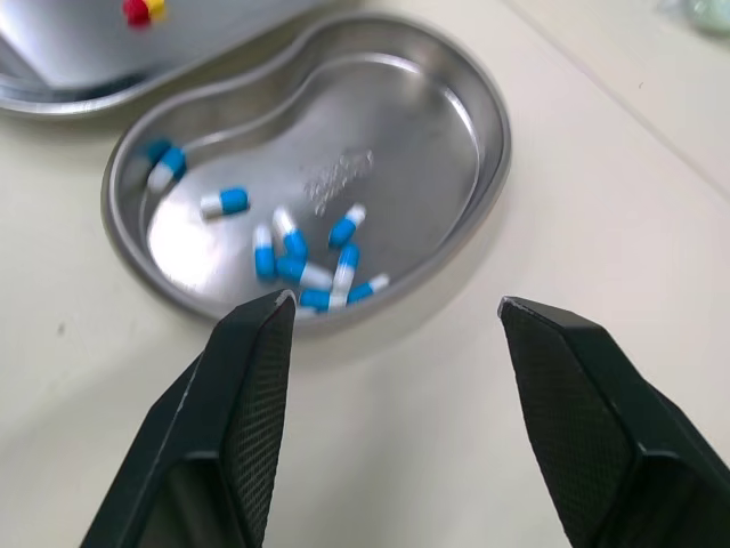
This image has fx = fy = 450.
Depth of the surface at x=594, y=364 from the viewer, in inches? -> 3
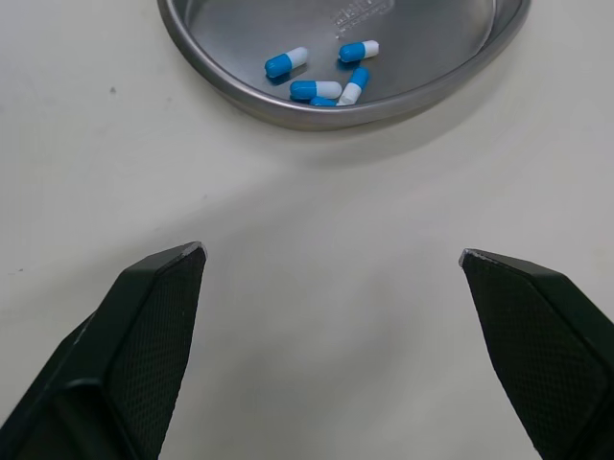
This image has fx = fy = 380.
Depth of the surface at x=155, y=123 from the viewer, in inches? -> 6
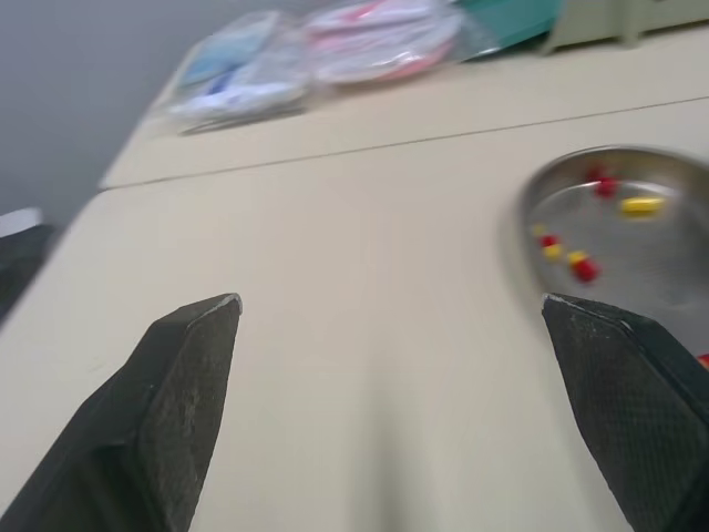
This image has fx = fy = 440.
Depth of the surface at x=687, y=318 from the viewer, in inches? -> 8
